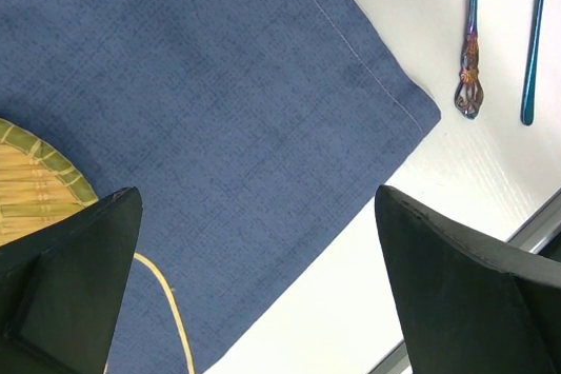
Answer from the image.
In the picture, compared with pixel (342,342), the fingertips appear higher.
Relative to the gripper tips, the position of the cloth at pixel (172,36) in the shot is higher.
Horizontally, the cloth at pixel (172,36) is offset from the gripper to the left.
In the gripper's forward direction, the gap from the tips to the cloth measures 12.2 cm.
